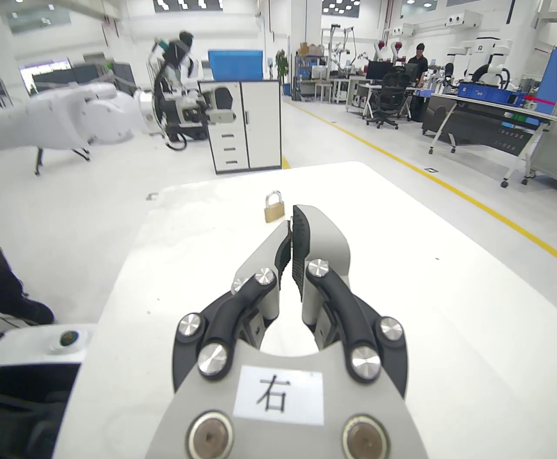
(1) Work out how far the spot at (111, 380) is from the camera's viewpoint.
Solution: Approximately 20.3 centimetres.
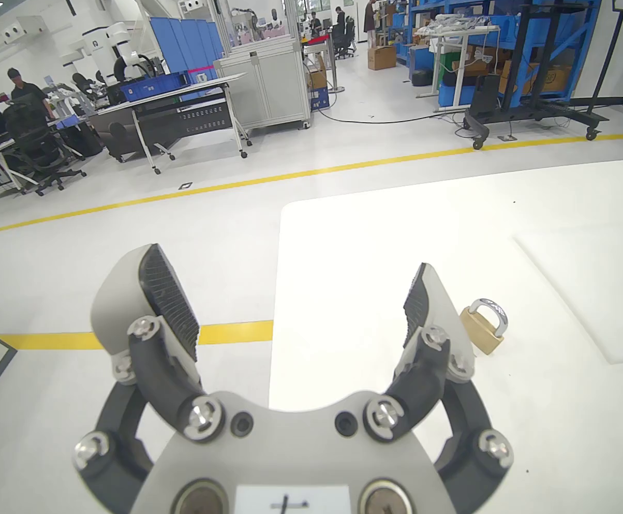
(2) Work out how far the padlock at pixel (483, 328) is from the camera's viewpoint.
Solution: Approximately 25.7 centimetres.
